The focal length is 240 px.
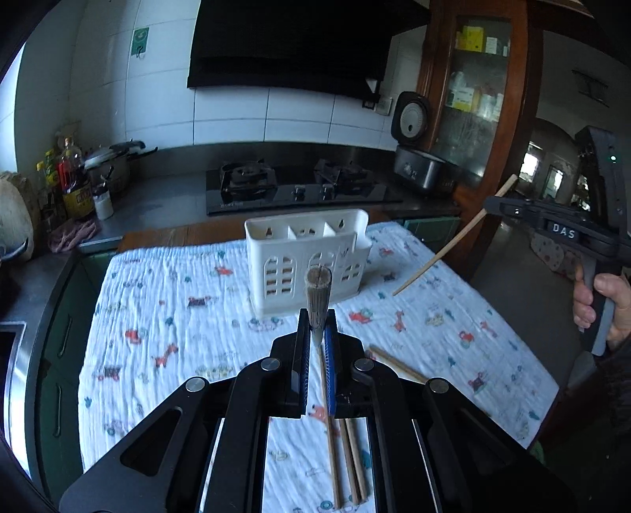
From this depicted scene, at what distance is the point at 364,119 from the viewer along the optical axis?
3.781 feet

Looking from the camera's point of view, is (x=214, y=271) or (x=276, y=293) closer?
(x=276, y=293)

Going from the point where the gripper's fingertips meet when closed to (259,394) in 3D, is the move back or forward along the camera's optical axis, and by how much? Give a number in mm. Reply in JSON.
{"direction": "back", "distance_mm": 70}

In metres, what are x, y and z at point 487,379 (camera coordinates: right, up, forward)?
(0.288, -0.211, 0.298)

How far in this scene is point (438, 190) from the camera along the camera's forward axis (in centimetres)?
103.2

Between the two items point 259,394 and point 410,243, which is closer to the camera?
point 259,394

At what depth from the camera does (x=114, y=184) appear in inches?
25.83

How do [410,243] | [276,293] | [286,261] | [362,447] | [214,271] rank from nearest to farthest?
1. [362,447]
2. [286,261]
3. [276,293]
4. [214,271]
5. [410,243]

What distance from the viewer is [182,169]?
91.1 centimetres

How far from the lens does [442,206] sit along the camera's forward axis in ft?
3.334

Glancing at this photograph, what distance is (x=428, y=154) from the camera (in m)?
1.087

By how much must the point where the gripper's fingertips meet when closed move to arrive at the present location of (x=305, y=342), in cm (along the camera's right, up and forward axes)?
(-0.5, 0.1, -4.0)

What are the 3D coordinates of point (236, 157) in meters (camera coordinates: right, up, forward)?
(-0.373, 0.443, 0.998)

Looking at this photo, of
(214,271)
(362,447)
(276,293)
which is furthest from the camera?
(214,271)

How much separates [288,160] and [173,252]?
2.645ft

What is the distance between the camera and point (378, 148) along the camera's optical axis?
4.250 ft

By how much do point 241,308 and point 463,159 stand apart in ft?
4.264

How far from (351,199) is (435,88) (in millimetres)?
940

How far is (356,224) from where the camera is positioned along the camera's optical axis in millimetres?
413

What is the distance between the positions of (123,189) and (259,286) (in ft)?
2.805

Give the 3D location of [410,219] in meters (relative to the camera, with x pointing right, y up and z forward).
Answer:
(0.372, 0.142, 0.923)

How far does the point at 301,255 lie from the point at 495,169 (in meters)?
1.074

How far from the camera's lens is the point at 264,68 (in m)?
0.774

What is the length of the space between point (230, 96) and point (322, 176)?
21.86 inches

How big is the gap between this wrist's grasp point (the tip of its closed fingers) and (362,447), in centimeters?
22.2

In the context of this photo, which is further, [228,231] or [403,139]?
[403,139]

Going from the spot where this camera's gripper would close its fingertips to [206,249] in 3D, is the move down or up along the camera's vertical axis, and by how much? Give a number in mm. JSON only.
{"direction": "up", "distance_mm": 47}
